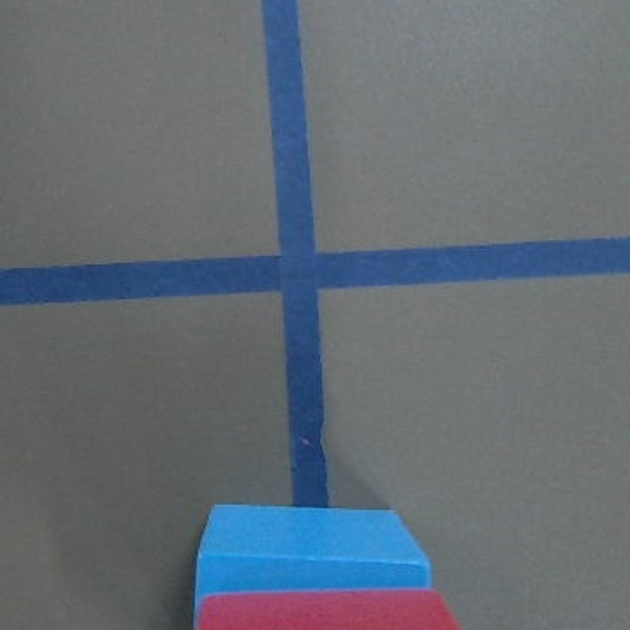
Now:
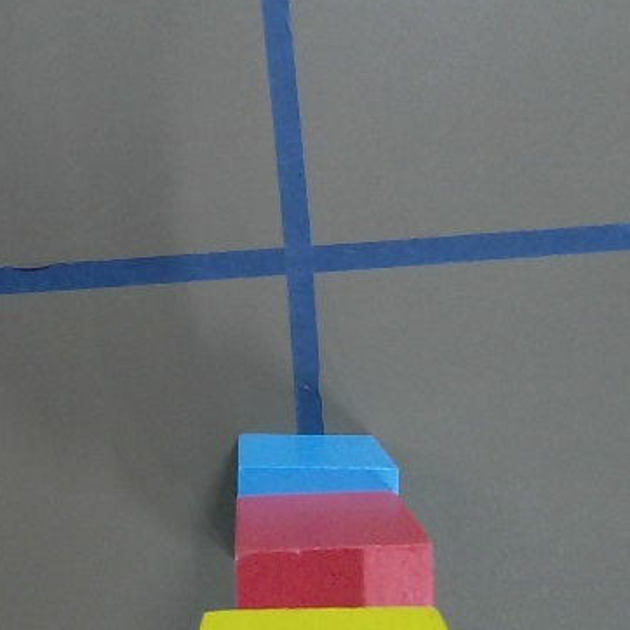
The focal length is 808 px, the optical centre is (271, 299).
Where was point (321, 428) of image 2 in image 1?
[324, 499]
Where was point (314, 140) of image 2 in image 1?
[320, 117]
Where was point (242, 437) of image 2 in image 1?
[217, 510]
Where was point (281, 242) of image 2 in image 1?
[275, 248]
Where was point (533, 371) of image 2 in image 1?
[613, 427]
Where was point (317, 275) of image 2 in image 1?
[323, 292]
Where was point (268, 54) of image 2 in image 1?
[264, 9]
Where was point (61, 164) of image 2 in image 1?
out of view
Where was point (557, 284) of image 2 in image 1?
out of view
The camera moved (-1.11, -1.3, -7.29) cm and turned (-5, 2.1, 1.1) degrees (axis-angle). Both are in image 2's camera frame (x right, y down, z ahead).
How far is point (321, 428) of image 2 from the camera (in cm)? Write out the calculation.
Match in image 1: (324, 499)
Lens distortion: small
Corrected for the turn = (324, 499) rotated by (5, -2.1, -1.1) degrees = (297, 425)
Disparity in x = 297 - 321 = -24 px
Pixels from centre = 297 - 271 = 26 px
Depth = (focal length * move right - pixels from centre * move ahead) / disparity = (808 * (-1.11) - 26 * (-7.29)) / (-24) = (-896.88 - (-189.54)) / (-24) = -707.34 / (-24) = 29.5 cm
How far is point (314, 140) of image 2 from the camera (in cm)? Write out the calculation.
Match in image 1: (320, 117)
Lens distortion: small
Corrected for the turn = (320, 117) rotated by (5, -2.1, -1.1) degrees = (287, 41)
Disparity in y = 41 - 140 = -99 px
Pixels from centre = 41 - 299 = -258 px
Depth = (focal length * move down - pixels from centre * move ahead) / disparity = (808 * (-1.3) - (-258) * (-7.29)) / (-99) = (-1050.4 - 1880.82) / (-99) = -2931.22 / (-99) = 29.6 cm
